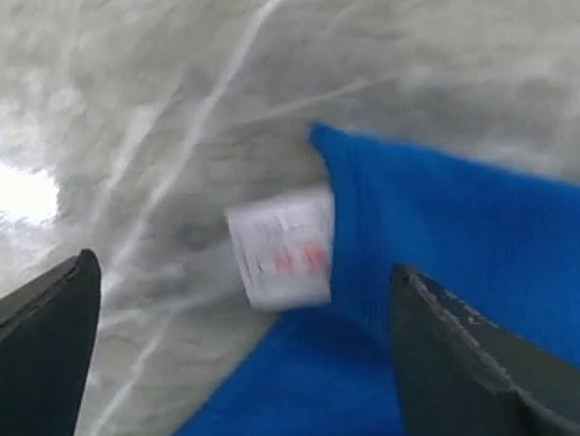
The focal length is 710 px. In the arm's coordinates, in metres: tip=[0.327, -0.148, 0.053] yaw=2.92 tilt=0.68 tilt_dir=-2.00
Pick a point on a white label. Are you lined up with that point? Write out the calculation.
White label: pixel (281, 236)
Going straight down, the gripper lands at: (223, 224)
Offset right in the picture ≈ 0.015 m
Offset up in the picture ≈ -0.004 m
Picture right, in the arm's axes = (cos(yaw), sin(yaw)) = (cos(2.92), sin(2.92)) = (-0.976, 0.220)
Picture up, in the arm's axes = (-sin(yaw), cos(yaw)) = (-0.220, -0.976)
Move = offset right × picture right + offset up × picture up = 0.015 × (-0.976, 0.220) + (-0.004) × (-0.220, -0.976) = (-0.014, 0.007) m
Goal = tip + move = (0.327, -0.148) + (-0.014, 0.007) = (0.313, -0.141) m
Distance to move = √((-0.014)² + 0.007²) = 0.016 m
Lined up (within 0.02 m)? 0.016 < 0.02, so yes
